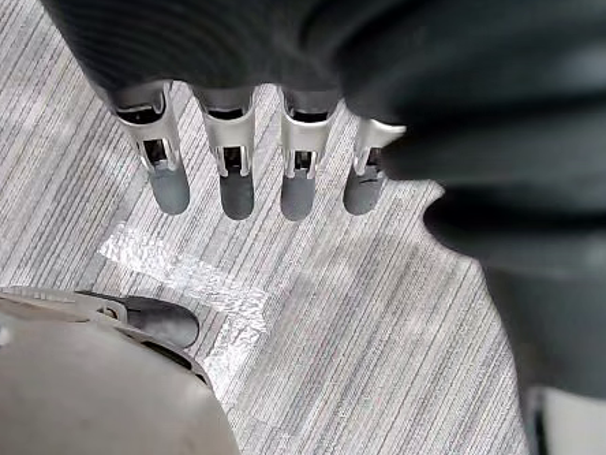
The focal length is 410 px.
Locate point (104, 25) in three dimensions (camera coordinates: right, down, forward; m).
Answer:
(-0.035, -0.035, 0.075)

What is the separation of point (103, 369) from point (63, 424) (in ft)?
0.11

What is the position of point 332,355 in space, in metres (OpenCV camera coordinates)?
(0.044, 0.194, 0.609)

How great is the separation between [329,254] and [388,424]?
277 mm

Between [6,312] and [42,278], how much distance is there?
456mm

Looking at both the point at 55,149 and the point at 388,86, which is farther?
the point at 55,149

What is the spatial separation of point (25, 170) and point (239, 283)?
326 millimetres

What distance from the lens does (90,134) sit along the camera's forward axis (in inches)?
21.87

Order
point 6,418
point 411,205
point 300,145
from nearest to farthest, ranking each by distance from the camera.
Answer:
1. point 6,418
2. point 300,145
3. point 411,205

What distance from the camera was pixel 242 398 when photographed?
22.52 inches

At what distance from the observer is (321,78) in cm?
8.2

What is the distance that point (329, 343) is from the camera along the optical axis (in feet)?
2.00

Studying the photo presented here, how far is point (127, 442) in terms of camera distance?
103 millimetres

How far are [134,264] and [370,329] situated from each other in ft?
1.19

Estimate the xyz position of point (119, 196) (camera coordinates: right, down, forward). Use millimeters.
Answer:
(-254, -43, 558)

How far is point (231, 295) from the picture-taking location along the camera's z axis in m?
0.58

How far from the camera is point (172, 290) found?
1.848ft

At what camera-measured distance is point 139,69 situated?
8.5 cm

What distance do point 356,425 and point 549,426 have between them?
1.999 ft

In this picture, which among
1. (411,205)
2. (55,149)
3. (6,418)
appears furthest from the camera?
(411,205)

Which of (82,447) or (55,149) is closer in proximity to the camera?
(82,447)

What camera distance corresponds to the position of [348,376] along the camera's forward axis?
61.1cm

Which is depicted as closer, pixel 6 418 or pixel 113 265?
pixel 6 418
